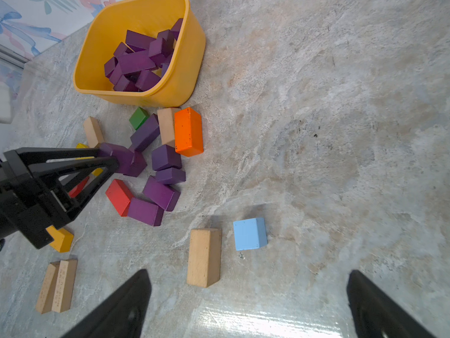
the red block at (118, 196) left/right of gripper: left
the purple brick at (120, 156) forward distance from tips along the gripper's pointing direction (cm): 23.8
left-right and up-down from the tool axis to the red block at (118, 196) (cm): left by 24.1; down by 11.8
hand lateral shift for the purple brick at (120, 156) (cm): left by 22.0
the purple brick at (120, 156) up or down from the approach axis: down
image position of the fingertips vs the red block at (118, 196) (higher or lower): lower
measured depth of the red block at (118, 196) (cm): 35.9
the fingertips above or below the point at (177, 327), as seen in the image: above
